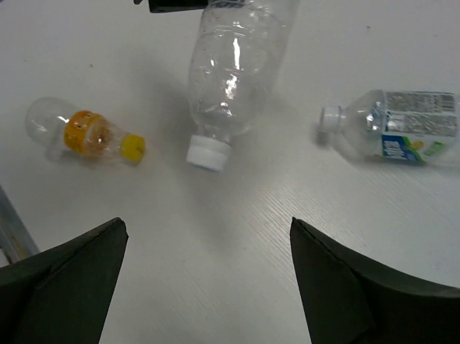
Q1. Quick one: lateral offset from the jaws to the yellow-capped bottle located at (77, 124) in cm?
A1. left: 17.0

Q2. gripper pushed 51 cm where it points... still short of the yellow-capped bottle located at (77, 124)?
A2. no

